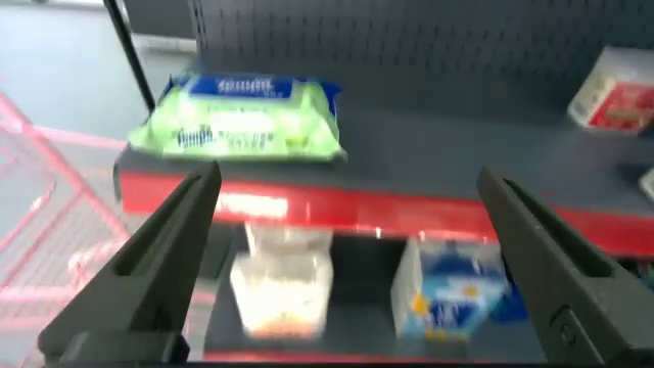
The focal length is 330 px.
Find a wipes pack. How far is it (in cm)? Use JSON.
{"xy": [240, 118], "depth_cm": 31.4}
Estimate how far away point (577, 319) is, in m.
0.078
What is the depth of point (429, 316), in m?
0.593
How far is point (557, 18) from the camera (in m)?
0.489
